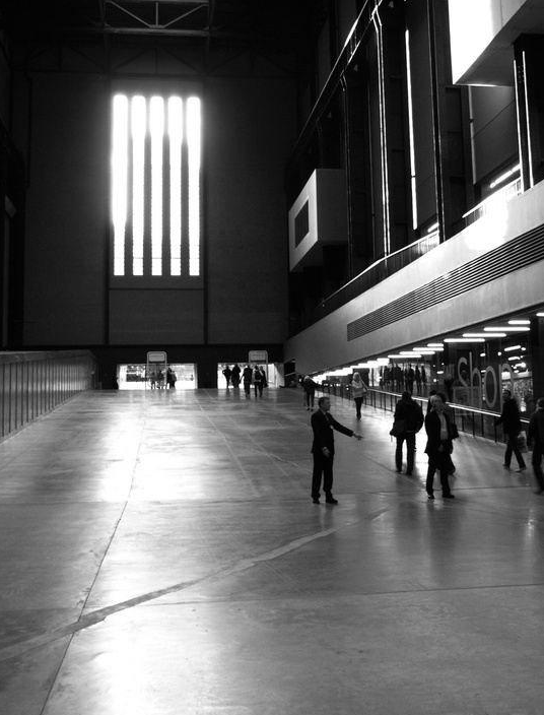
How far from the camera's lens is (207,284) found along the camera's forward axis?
183ft

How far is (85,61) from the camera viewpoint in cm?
5486

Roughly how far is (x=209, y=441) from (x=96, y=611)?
12919 millimetres

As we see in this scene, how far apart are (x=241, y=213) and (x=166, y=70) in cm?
1111

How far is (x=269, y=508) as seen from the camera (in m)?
11.3

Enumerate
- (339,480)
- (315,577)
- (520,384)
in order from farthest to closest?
(520,384) → (339,480) → (315,577)

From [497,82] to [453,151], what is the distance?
417 centimetres

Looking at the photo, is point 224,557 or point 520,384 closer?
point 224,557

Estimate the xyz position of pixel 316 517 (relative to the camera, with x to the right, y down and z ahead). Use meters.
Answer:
(0.56, 2.01, 10.55)

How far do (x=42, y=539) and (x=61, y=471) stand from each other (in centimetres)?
568

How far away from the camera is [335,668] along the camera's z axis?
201 inches

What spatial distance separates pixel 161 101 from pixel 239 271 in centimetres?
1263

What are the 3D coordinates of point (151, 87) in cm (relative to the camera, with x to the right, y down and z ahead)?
(-811, -1818, 5521)

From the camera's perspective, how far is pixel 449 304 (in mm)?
25227

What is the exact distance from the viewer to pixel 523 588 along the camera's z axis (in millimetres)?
6949

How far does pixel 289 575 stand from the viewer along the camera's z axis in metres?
7.55

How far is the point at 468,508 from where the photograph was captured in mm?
11196

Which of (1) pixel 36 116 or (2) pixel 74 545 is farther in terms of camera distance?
(1) pixel 36 116

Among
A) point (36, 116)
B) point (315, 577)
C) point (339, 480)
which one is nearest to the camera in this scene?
point (315, 577)

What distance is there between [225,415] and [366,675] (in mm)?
21318

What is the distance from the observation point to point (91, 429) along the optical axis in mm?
22268

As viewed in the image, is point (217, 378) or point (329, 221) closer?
point (329, 221)

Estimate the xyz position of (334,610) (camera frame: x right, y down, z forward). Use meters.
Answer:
(0.48, 1.92, 6.39)
